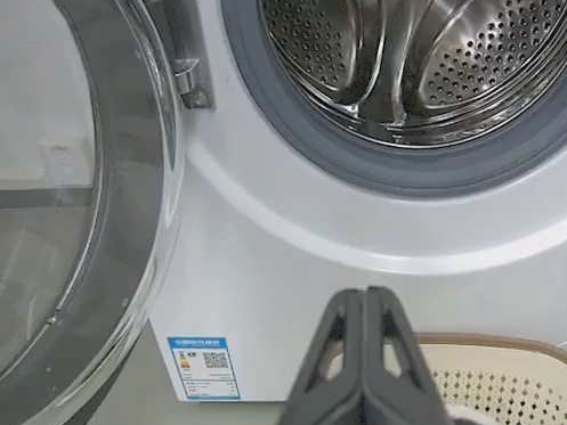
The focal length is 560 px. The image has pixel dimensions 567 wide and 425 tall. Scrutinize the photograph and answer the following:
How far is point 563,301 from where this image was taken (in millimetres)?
543

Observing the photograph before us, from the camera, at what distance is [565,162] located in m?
0.488

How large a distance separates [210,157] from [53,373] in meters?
0.269

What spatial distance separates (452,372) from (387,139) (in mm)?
268

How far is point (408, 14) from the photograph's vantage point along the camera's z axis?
0.805 m

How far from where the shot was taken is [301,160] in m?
0.536

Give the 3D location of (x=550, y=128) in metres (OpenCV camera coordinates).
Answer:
(0.235, -0.076, 0.475)

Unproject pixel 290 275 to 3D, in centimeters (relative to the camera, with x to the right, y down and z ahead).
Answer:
(0.7, 6.6, 58.3)

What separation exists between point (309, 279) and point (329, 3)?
0.425m

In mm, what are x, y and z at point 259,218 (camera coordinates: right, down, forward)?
(-22, 7, 558)

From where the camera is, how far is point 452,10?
31.31 inches

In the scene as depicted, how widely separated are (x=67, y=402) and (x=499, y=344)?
0.434 m

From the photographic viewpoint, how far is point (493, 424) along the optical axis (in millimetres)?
507

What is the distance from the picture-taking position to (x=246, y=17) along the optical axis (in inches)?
18.89

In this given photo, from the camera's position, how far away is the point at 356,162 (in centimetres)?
53.2

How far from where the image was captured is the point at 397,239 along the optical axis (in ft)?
1.829

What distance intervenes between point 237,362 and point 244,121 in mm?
295

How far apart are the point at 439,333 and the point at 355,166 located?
0.212 metres
